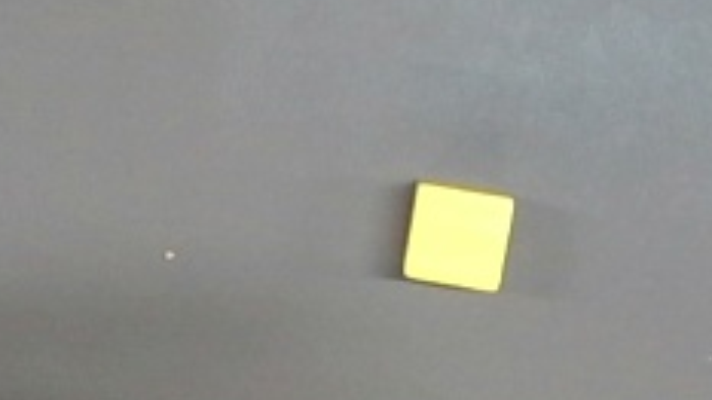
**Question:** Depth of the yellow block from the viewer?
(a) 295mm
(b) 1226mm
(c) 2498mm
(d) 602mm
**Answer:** d

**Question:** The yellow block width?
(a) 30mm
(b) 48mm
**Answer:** b

